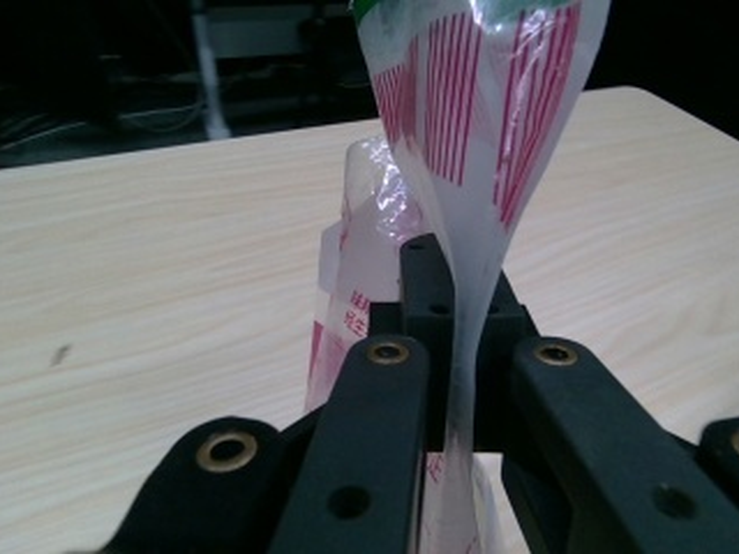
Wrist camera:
Question: What is the depth value of the spot at pixel [19, 264], in cm?
Answer: ~34.8 cm.

Question: is the spot at pixel [546, 525] further away than 4.2 cm from cam
Answer: Yes.

Question: Tell me how far it is between the spot at pixel [190, 245] and the spot at pixel [19, 264]. (in cm)
Answer: ~10.6 cm.

Question: whats closer to the camera the spot at pixel [190, 245] or the spot at pixel [8, 511]
Answer: The spot at pixel [8, 511].

Question: I'd like to know which is nearer the camera: the spot at pixel [190, 33] or the spot at pixel [40, 282].
Answer: The spot at pixel [40, 282].

Question: What's the depth of the spot at pixel [620, 315] in this frame, in cm?
Answer: ~34.1 cm.

